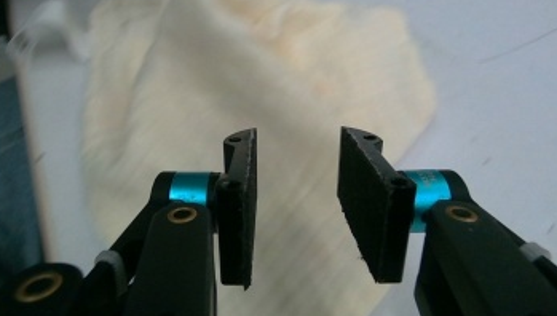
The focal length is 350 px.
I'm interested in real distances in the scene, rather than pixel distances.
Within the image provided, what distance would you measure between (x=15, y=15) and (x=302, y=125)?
0.835 ft

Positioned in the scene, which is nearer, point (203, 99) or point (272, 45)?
point (203, 99)

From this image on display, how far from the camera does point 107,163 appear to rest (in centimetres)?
19.3

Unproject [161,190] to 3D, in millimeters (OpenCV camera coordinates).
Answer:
(-27, 8, 79)

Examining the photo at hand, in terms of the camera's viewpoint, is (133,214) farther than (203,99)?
No

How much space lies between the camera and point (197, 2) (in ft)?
0.847

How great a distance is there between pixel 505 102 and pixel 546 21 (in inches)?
3.71

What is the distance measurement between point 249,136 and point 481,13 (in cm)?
24.4

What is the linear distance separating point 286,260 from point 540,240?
0.398 feet

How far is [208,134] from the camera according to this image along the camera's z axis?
203mm

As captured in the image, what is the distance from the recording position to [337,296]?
158 millimetres

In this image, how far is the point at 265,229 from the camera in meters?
0.173

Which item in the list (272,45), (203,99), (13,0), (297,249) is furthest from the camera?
(13,0)

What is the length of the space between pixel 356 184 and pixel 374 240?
0.017 meters

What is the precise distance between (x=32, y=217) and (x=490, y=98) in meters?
0.375

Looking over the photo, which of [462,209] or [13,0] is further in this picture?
[13,0]

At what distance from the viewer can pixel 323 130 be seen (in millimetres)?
204

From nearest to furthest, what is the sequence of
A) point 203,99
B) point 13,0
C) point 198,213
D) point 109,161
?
point 198,213
point 109,161
point 203,99
point 13,0

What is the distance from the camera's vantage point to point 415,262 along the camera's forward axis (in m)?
0.165

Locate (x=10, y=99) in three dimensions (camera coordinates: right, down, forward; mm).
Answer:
(-259, -56, 319)

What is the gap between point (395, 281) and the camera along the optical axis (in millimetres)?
82

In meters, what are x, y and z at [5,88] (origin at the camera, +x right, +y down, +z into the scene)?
(-0.271, -0.069, 0.327)

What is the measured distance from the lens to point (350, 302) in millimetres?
156
